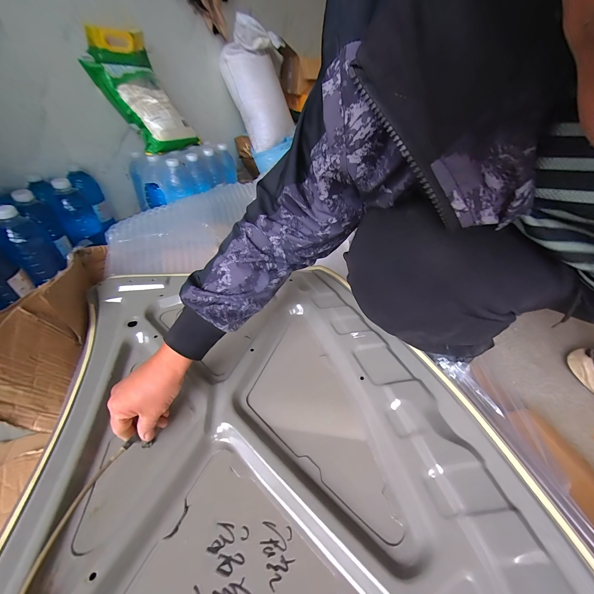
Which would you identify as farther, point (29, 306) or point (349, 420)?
point (29, 306)

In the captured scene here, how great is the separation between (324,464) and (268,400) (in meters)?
0.14

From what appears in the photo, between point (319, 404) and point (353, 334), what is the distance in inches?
5.87

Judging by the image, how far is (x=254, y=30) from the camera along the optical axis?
1175mm

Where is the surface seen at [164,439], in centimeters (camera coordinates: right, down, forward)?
(-21.0, 22.5, 42.0)

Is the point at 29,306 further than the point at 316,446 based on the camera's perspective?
Yes

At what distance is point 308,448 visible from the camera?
0.42 metres

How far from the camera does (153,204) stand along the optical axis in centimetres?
107.8

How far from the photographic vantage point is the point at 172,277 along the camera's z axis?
67.0 cm

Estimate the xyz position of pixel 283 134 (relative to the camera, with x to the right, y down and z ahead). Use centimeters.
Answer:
(-8.0, -96.1, 157.7)

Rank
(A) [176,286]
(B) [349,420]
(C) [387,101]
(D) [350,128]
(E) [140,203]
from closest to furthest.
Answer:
1. (C) [387,101]
2. (D) [350,128]
3. (B) [349,420]
4. (A) [176,286]
5. (E) [140,203]

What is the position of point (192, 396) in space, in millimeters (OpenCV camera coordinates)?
(-183, 174, 465)

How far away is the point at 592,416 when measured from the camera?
1.715 ft

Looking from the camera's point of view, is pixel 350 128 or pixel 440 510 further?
pixel 440 510

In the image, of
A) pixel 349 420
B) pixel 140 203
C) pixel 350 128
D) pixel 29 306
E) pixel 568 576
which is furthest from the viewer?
pixel 140 203

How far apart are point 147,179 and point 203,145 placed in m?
0.28

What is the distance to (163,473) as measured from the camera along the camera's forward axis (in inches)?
15.20

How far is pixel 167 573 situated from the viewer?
1.016 feet

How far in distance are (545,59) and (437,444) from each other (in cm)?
41.6

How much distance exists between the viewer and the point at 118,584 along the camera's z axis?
11.66 inches

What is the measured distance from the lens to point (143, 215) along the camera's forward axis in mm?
823

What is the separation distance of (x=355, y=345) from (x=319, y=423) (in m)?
0.16

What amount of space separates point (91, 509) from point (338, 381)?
1.292 feet
